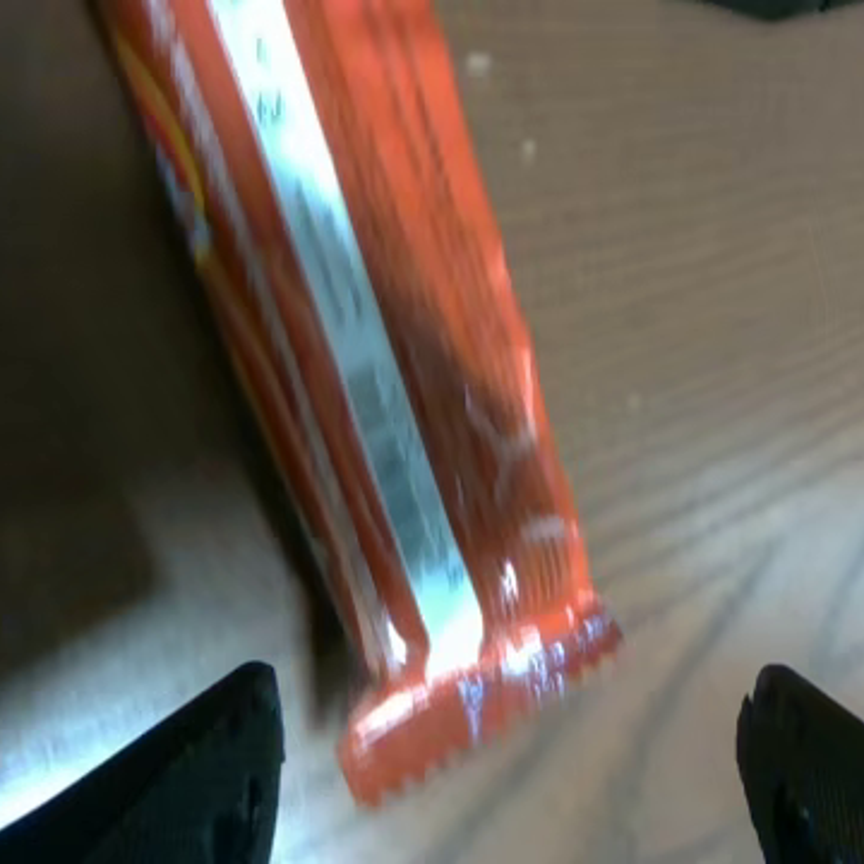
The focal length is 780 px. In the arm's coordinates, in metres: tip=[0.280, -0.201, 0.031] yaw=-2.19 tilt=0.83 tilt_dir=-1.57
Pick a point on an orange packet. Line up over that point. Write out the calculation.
Orange packet: at (296, 97)
Where the gripper would land: (394, 663)
Gap right in the picture ≈ -0.017 m
Gap up in the picture ≈ 0.076 m
Picture right, in the arm's axes = (cos(yaw), sin(yaw)) = (cos(-2.19), sin(-2.19)) = (-0.580, -0.814)
Picture up, in the arm's axes = (-sin(yaw), cos(yaw)) = (0.814, -0.580)
Move = gap right × picture right + gap up × picture up = -0.017 × (-0.580, -0.814) + 0.076 × (0.814, -0.580) = (0.072, -0.030) m
Target = tip + move = (0.280, -0.201) + (0.072, -0.030) = (0.352, -0.231) m
Length of the move = √(0.072² + (-0.030)²) = 0.078 m
Lined up to begin with (within 0.02 m)? 0.078 ≥ 0.02, so no
